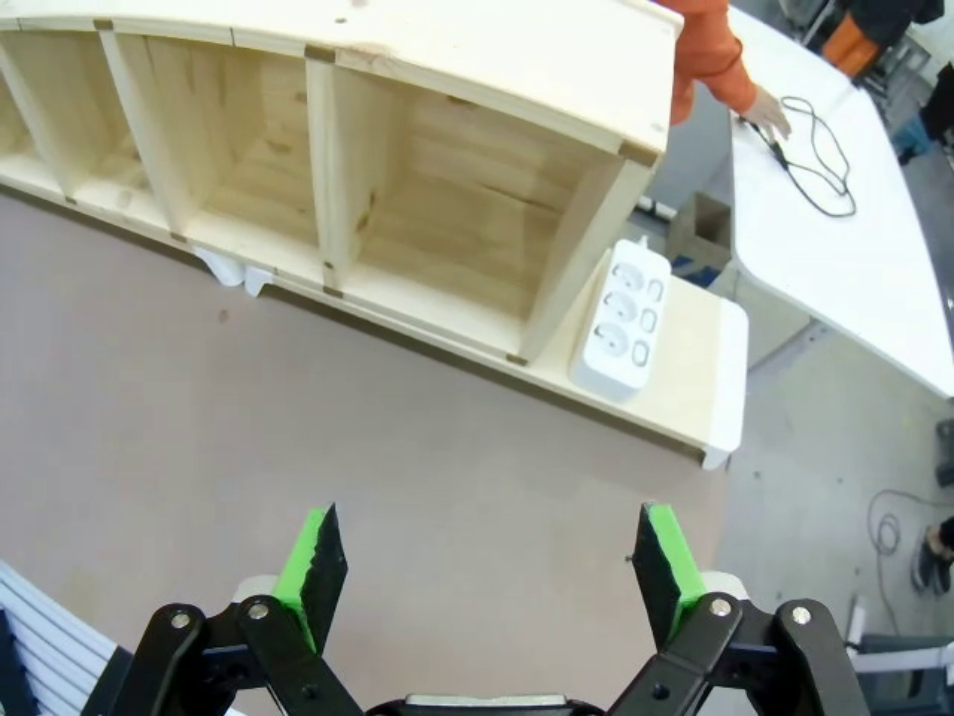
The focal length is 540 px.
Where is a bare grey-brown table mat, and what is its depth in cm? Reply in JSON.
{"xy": [373, 442], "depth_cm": 51.8}
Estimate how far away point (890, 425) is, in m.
1.815
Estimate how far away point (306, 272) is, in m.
0.503
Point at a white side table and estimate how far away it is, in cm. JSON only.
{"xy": [850, 284], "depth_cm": 80.1}
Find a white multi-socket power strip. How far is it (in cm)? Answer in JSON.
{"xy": [628, 318], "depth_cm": 52.9}
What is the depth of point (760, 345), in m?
1.827
